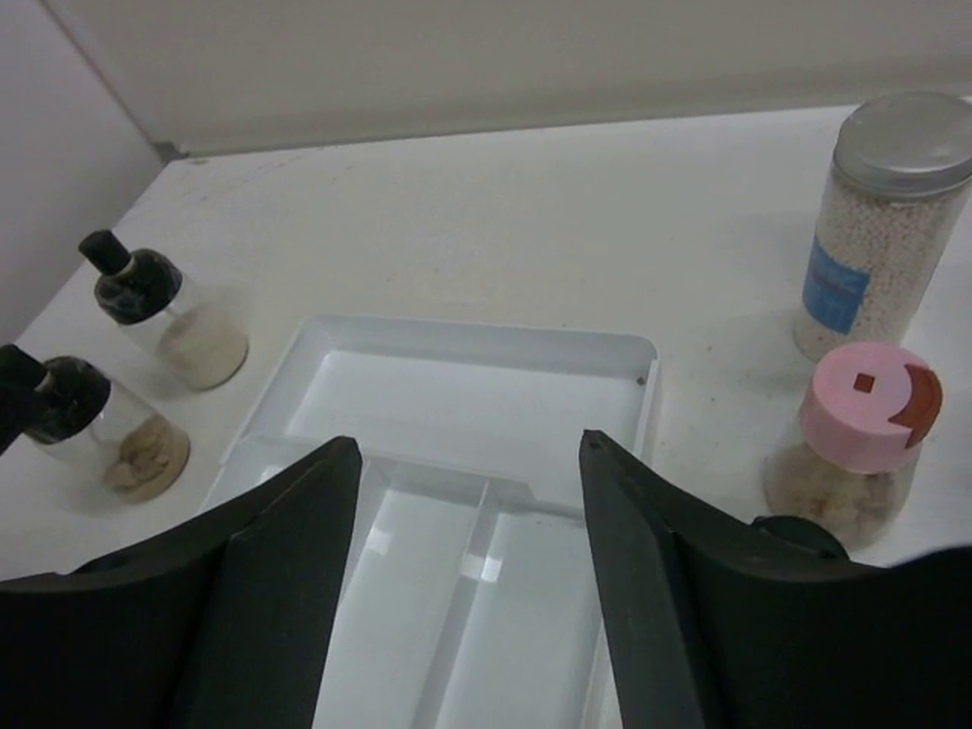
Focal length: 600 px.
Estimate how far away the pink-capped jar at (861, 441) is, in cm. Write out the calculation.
Physical span ≈ 5.1 cm
Opposite edges: (800, 412), (913, 466)
Span in the image = √((913 - 800)² + (466 - 412)²) = 125 px
Distance = focal length · physical span / span in the image = 600 · 5.1 / 125 = 24.5 cm
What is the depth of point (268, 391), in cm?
42.5
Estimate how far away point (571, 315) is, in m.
0.445
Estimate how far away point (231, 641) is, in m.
0.078
